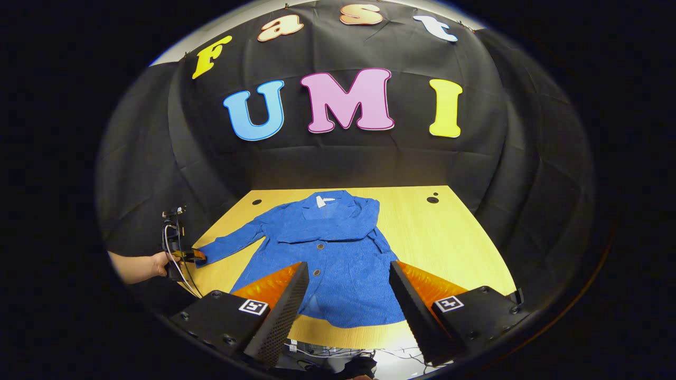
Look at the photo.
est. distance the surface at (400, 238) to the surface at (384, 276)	6.8 inches.
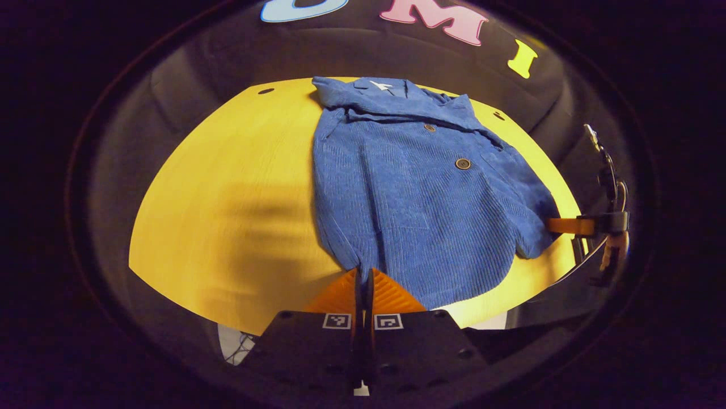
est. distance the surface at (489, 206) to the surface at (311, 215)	7.6 inches.
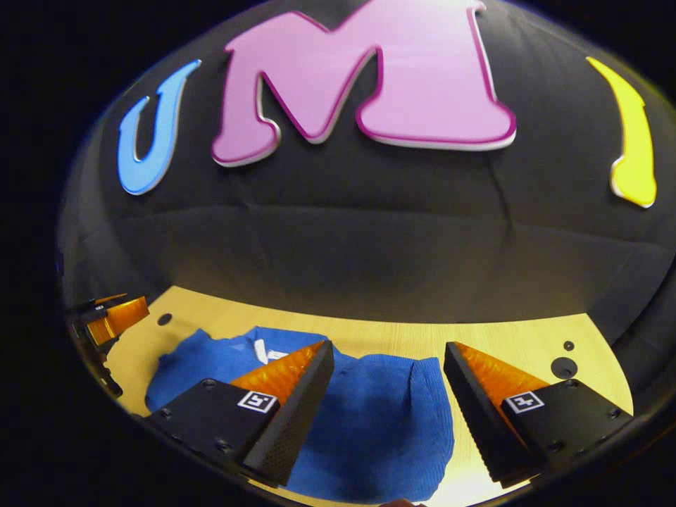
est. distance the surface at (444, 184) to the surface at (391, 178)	2.4 inches.
